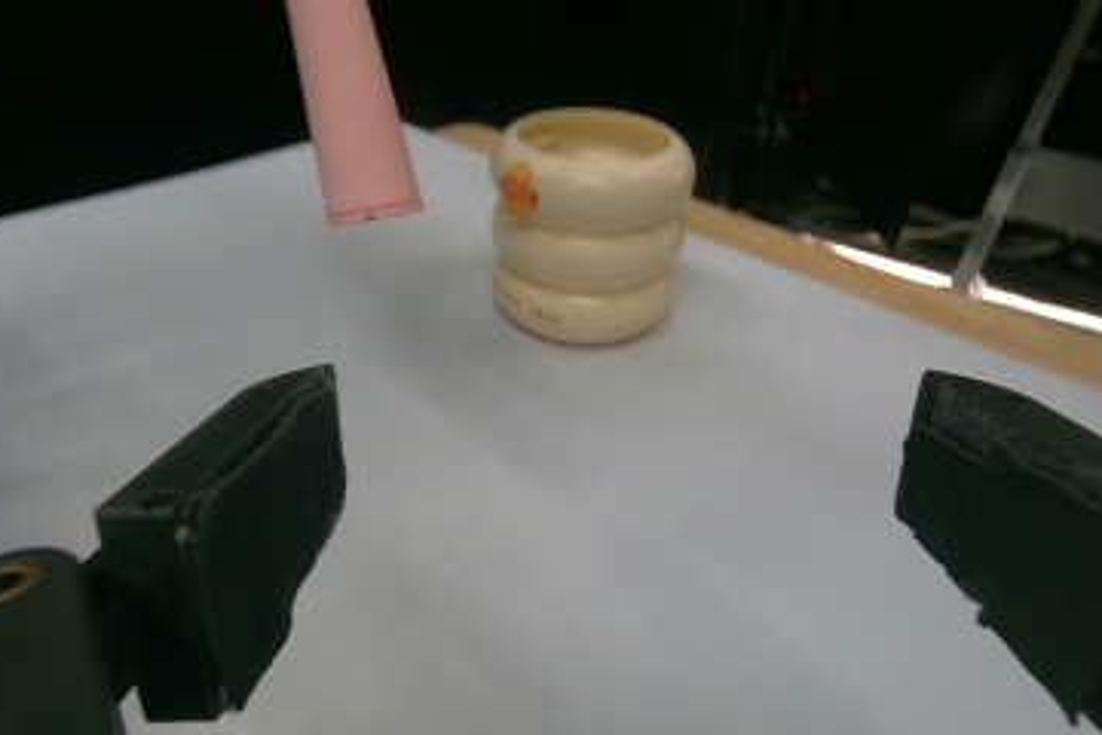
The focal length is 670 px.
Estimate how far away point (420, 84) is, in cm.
105.2
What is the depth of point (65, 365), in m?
0.326
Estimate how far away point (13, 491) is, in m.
0.261
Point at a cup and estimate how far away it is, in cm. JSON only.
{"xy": [592, 231], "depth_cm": 30.9}
